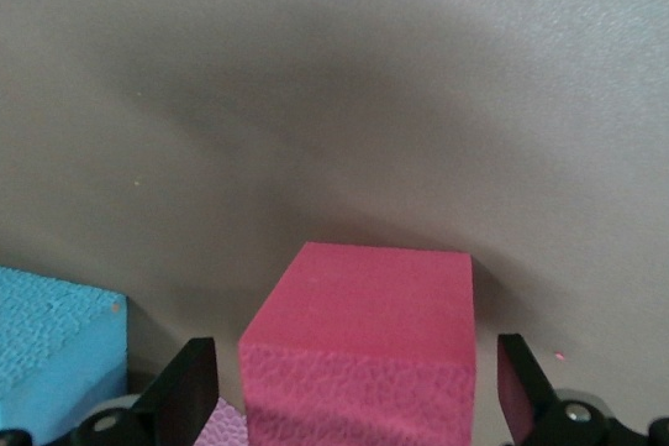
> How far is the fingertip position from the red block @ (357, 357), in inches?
2.2 in
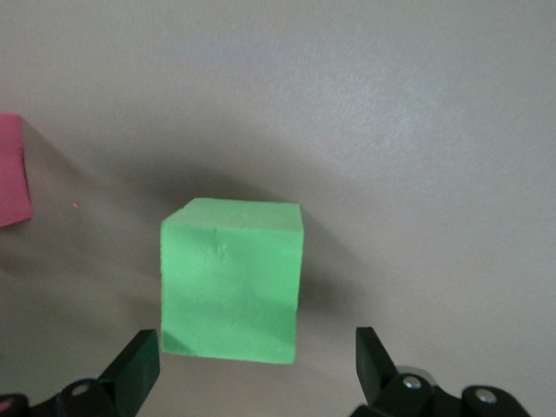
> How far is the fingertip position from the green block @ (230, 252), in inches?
2.2 in
